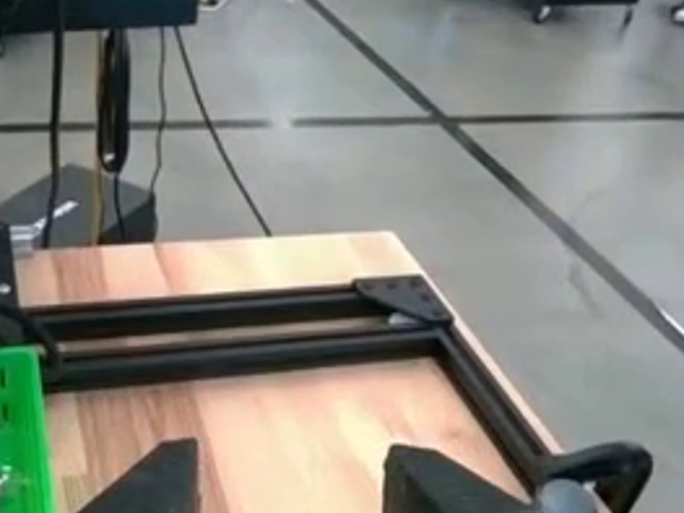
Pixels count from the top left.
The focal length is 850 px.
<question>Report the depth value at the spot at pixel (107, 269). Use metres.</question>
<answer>Maybe 0.67 m.</answer>
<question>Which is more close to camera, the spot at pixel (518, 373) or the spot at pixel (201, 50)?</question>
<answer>Looks like the spot at pixel (518, 373).</answer>
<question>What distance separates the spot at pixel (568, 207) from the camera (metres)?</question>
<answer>Looks like 2.92 m.</answer>
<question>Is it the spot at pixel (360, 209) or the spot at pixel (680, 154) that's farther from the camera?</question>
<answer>Looks like the spot at pixel (680, 154).</answer>
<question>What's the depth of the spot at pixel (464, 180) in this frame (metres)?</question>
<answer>It's roughly 2.97 m from the lens.</answer>
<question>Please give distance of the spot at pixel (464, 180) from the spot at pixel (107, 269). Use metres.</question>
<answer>approx 2.39 m</answer>
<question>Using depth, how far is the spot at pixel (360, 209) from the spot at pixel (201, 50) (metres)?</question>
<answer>The distance is about 1.37 m.</answer>
